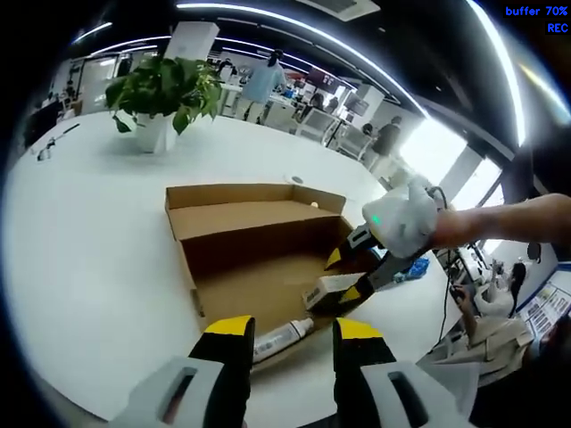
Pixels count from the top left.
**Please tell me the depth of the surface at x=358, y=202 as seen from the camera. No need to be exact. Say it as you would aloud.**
sixty-seven centimetres

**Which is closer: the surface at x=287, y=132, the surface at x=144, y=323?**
the surface at x=144, y=323

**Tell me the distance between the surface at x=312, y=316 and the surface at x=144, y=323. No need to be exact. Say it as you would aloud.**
twenty-five centimetres

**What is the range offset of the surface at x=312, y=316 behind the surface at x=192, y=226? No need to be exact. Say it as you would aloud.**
six centimetres

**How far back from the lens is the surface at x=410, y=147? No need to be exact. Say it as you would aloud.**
three hundred seventy-six centimetres

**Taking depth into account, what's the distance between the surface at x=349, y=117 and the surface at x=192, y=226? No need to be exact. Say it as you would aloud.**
three hundred seventy-three centimetres

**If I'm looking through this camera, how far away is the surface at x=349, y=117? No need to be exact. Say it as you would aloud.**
two hundred ninety-nine centimetres

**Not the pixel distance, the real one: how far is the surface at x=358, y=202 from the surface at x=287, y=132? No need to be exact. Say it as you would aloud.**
two hundred thirty-eight centimetres

